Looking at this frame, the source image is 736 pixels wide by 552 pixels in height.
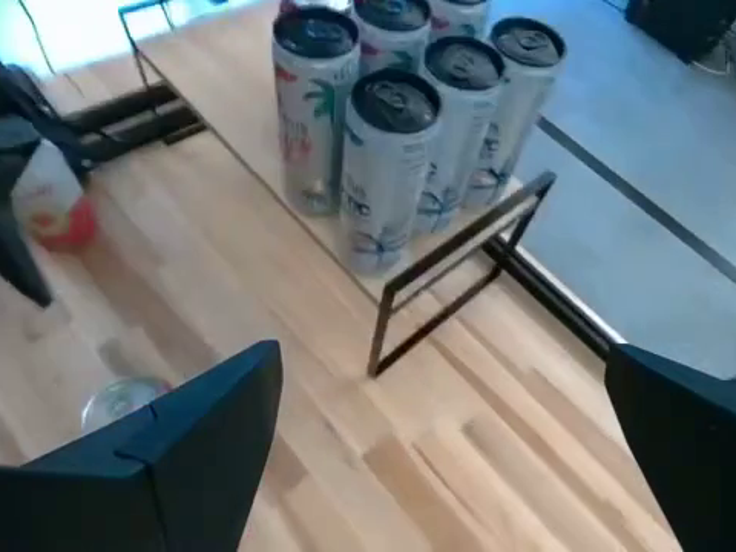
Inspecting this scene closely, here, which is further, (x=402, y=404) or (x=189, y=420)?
(x=402, y=404)

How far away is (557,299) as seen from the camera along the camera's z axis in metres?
0.56

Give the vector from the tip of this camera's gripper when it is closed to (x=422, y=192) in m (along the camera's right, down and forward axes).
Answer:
(0.019, -0.077, 0.238)

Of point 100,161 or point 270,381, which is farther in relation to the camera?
point 100,161

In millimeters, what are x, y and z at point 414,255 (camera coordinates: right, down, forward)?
(40, -17, 411)

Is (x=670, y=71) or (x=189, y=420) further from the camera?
(x=670, y=71)

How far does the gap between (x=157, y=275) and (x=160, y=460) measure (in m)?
0.54

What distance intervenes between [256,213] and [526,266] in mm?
332

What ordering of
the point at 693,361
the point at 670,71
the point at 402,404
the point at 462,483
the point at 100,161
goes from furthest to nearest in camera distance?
1. the point at 670,71
2. the point at 693,361
3. the point at 100,161
4. the point at 402,404
5. the point at 462,483

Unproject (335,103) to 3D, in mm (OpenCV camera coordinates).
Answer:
(-21, -115, 334)

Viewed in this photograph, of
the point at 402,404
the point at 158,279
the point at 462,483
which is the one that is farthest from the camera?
the point at 158,279

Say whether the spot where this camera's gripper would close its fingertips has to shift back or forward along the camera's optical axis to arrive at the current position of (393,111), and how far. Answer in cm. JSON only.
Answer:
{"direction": "forward", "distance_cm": 17.9}

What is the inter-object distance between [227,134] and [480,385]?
0.36 meters

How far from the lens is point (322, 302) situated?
557mm

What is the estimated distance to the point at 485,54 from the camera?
0.32 metres

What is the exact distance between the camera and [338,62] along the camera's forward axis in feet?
1.02

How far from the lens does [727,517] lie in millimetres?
69

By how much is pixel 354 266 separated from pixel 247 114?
20.6 cm

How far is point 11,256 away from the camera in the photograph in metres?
0.28

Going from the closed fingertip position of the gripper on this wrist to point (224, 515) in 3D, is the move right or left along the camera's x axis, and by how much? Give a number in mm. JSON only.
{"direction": "left", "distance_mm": 43}

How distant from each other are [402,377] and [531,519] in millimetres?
181

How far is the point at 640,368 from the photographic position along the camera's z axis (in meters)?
0.09

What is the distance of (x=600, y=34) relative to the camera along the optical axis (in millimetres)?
2460

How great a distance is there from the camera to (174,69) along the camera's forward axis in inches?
20.36

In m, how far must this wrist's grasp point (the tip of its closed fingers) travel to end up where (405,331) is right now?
0.44

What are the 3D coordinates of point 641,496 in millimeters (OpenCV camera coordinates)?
(271, 218, 468)

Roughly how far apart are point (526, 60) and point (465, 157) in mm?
76
